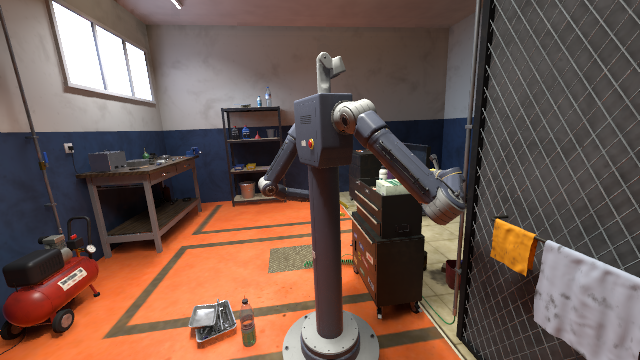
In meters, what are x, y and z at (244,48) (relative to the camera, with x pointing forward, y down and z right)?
(4.099, -2.157, -1.239)

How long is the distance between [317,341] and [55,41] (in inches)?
129.30

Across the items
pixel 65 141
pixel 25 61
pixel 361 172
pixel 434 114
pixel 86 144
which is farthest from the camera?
pixel 434 114

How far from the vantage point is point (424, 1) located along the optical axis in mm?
3495

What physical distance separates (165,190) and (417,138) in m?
4.440

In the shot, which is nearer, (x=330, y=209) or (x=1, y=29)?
(x=330, y=209)

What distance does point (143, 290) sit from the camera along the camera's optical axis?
2.037 meters

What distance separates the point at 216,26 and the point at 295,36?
1255 mm

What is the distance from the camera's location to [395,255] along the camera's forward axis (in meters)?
1.537

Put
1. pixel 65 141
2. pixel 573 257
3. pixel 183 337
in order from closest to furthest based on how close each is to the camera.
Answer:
pixel 573 257, pixel 183 337, pixel 65 141

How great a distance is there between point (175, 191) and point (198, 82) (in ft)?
6.243

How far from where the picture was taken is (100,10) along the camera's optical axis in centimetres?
286.5

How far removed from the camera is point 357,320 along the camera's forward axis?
5.134ft

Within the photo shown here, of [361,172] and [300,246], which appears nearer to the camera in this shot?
[300,246]

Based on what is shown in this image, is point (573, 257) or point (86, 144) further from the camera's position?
point (86, 144)

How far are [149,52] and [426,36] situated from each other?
4.648 meters

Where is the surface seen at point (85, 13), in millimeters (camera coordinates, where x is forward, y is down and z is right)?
(2634, -1755, -2472)

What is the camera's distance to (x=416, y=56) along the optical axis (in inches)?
178.38

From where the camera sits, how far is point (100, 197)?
2.661 metres

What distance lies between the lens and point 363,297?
184.0 cm

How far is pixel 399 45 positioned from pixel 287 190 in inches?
163.38

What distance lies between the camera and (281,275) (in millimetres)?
2162

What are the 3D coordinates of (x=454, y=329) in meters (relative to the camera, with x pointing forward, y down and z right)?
(1.522, 0.910, 0.819)
